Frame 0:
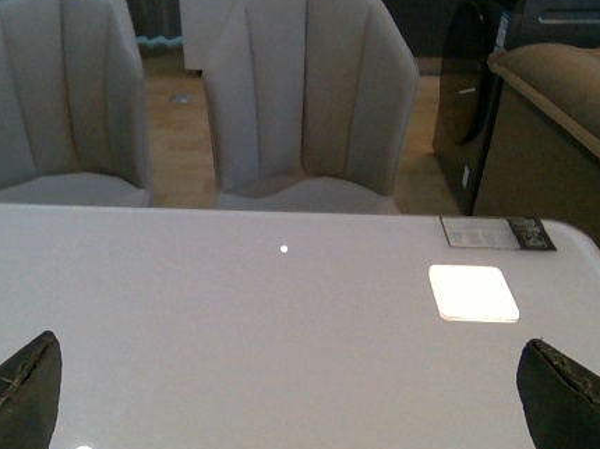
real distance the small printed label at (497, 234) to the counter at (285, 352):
371 mm
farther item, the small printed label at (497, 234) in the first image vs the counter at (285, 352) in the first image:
the small printed label
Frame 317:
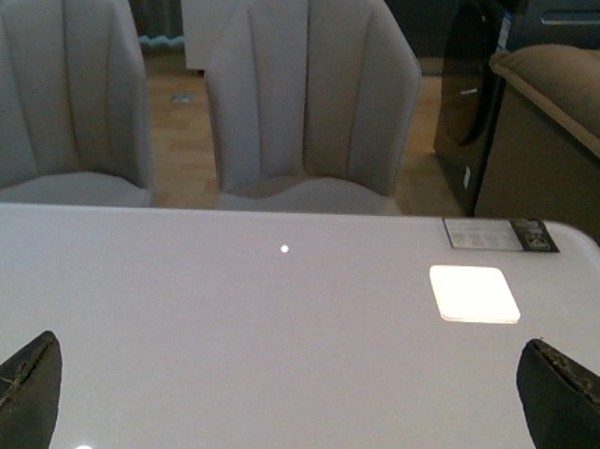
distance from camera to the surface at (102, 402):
508 mm
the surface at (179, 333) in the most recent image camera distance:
598 mm
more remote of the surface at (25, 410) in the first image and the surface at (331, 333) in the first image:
the surface at (331, 333) in the first image
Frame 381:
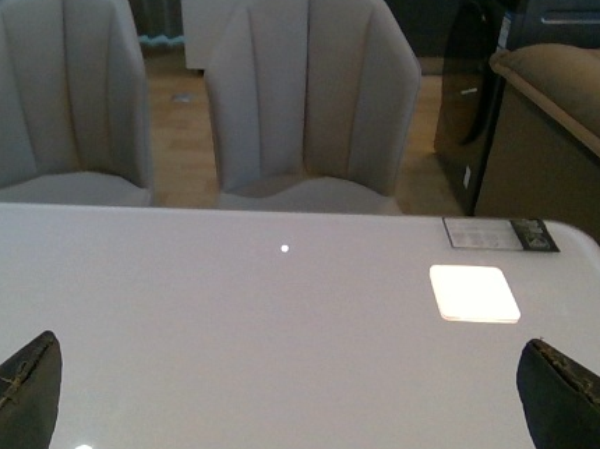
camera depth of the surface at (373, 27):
1115 mm
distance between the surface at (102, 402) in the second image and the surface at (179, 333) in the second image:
116 mm
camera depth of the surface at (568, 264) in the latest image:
746 mm
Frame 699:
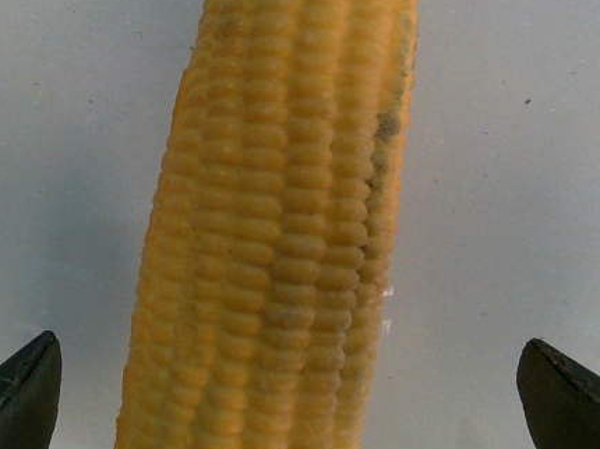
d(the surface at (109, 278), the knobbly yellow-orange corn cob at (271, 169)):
72 mm
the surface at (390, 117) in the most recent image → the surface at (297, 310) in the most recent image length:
36 mm
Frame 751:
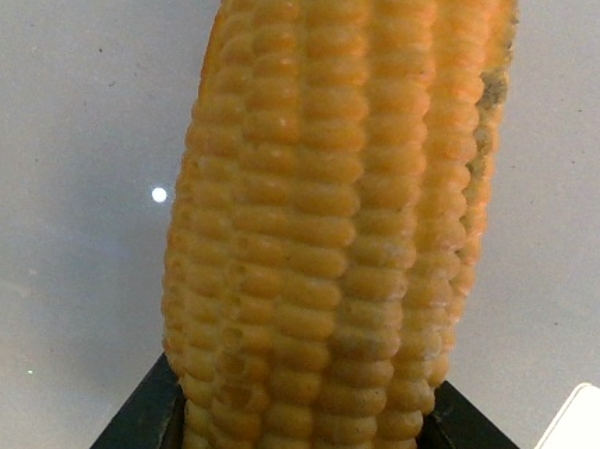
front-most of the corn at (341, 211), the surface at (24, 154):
the corn at (341, 211)
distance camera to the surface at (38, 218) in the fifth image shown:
116 mm
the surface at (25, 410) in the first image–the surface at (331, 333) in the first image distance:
546 mm
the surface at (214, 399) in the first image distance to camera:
523 mm
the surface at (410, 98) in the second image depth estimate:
1108 mm
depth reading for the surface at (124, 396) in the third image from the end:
515 mm
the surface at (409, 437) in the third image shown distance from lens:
503 mm
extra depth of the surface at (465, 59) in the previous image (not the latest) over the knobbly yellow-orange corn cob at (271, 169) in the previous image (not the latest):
46 mm
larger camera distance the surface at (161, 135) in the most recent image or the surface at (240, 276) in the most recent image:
the surface at (161, 135) in the most recent image
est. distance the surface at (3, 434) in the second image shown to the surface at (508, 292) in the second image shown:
683 mm
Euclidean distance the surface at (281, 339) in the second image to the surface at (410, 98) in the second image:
671 mm
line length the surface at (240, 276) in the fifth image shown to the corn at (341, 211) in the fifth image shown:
15 mm
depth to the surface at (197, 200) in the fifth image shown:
73 mm
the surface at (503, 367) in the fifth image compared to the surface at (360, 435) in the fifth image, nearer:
the surface at (360, 435) in the fifth image
